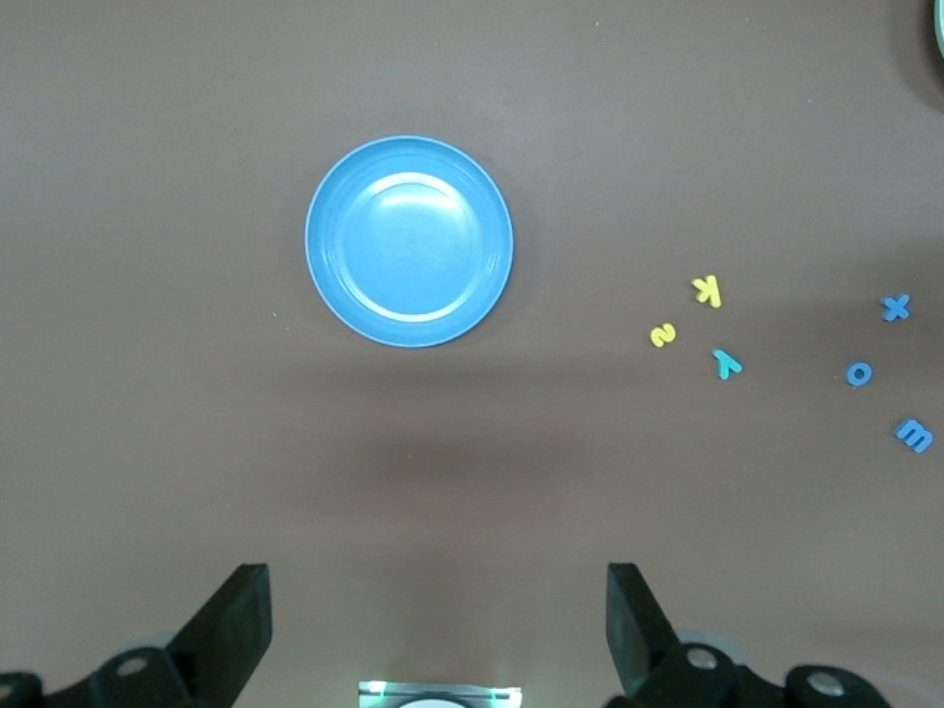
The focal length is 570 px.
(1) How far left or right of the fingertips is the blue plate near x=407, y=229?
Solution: The side-to-side move that centers the gripper on the blue plate near x=407, y=229 is 5.8 centimetres to the left.
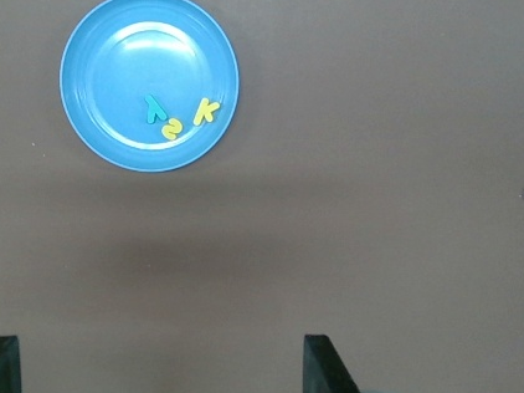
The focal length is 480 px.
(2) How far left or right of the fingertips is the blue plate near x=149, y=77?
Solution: The side-to-side move that centers the gripper on the blue plate near x=149, y=77 is 4.1 centimetres to the left.
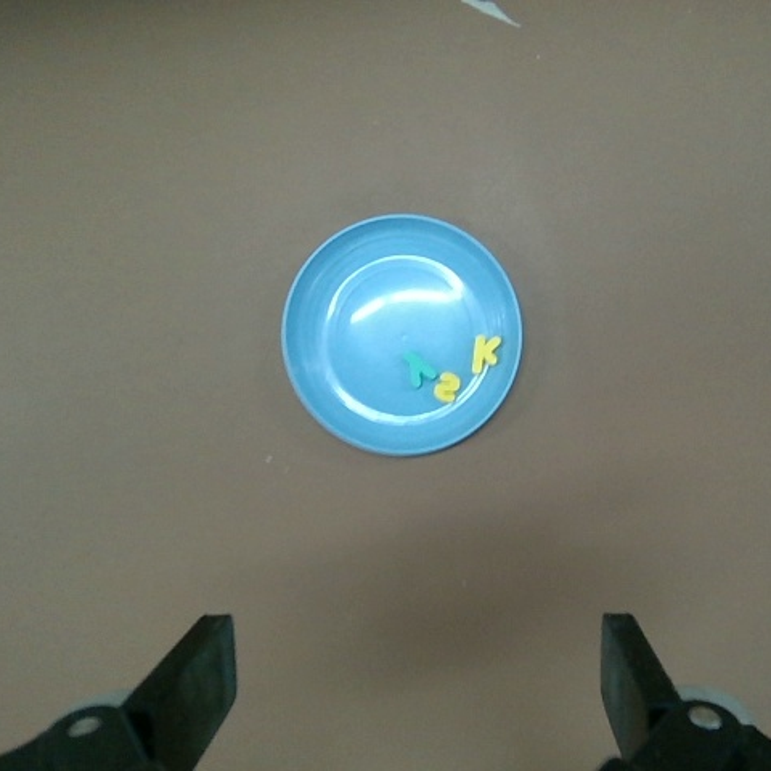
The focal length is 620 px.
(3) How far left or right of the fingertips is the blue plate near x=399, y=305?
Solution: The side-to-side move that centers the gripper on the blue plate near x=399, y=305 is 4.2 centimetres to the left.
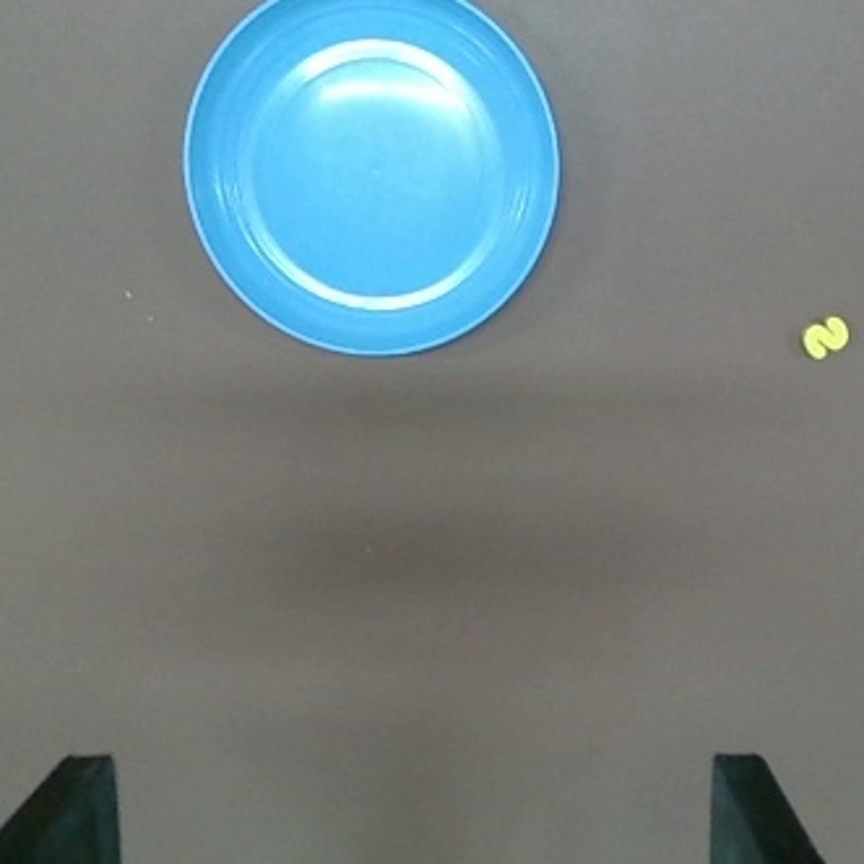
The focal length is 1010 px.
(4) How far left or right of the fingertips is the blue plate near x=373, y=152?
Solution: The side-to-side move that centers the gripper on the blue plate near x=373, y=152 is 4.9 centimetres to the left.
